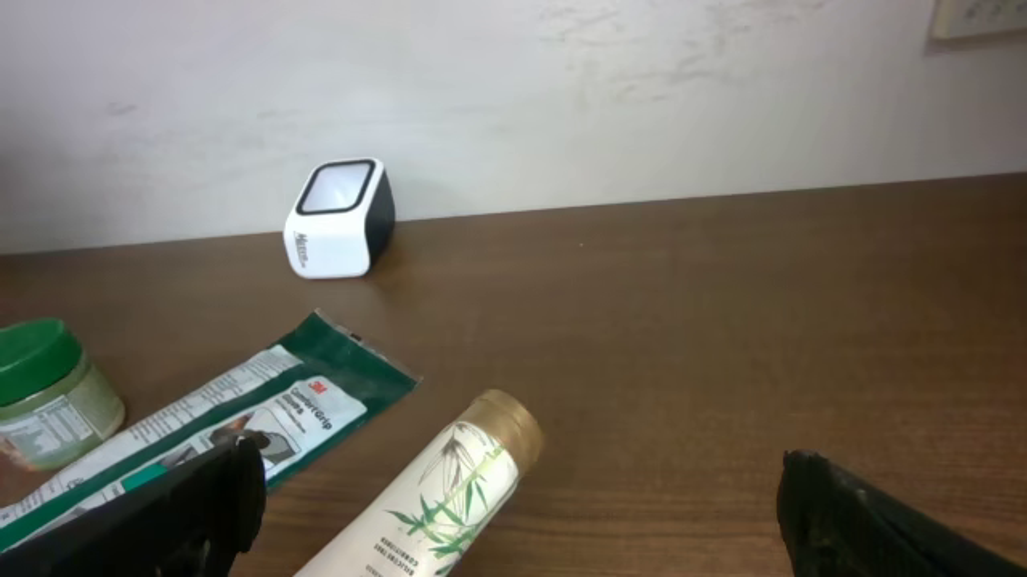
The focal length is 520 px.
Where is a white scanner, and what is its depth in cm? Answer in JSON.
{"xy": [339, 217], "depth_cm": 51.6}
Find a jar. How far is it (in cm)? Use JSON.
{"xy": [48, 393], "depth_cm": 33.3}
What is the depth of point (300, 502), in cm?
30.1
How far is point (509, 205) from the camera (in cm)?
63.0
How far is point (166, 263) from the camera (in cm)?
64.1
